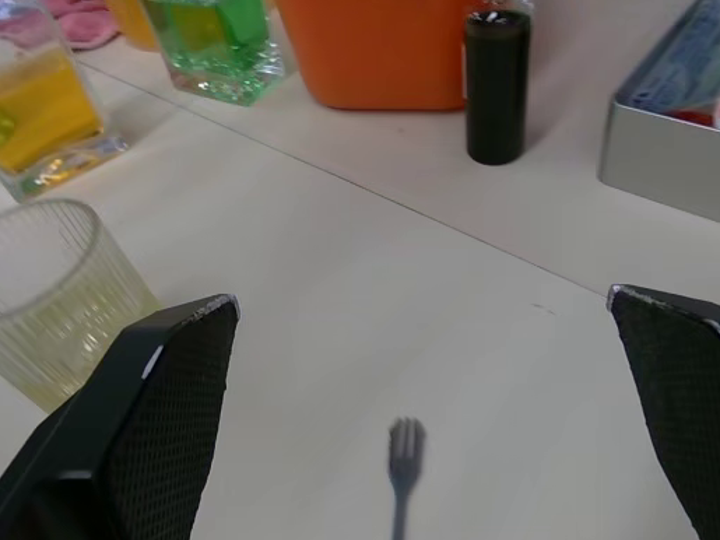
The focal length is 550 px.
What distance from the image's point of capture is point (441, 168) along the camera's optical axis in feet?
1.165

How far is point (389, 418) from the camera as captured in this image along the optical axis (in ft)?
0.788

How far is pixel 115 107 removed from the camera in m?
0.490

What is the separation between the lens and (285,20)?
38.1 cm

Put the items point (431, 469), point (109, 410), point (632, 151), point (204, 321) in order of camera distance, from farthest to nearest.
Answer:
1. point (632, 151)
2. point (431, 469)
3. point (204, 321)
4. point (109, 410)

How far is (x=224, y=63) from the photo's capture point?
0.442 meters

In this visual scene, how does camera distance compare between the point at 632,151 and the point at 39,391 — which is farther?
the point at 632,151

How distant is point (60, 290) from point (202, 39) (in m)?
0.295

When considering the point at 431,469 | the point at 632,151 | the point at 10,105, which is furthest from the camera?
the point at 10,105

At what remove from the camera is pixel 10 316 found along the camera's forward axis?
7.79 inches

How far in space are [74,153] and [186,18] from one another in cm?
13.5

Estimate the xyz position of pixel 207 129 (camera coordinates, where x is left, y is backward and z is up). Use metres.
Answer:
(0.122, -0.438, 0.112)

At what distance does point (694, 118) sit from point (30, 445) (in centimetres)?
32.8

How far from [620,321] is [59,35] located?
409mm

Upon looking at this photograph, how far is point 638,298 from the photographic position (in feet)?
0.304

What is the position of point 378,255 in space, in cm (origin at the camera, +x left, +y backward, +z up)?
(-1.0, -31.2, 0.8)

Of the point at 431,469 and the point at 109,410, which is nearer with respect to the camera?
the point at 109,410

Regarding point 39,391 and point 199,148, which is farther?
point 199,148

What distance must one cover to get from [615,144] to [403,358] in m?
0.166

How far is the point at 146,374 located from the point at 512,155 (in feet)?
1.035

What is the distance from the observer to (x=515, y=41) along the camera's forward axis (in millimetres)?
300

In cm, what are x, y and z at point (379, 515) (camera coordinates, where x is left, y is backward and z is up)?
(-0.8, -21.3, -9.6)

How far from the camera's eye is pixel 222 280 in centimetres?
31.6
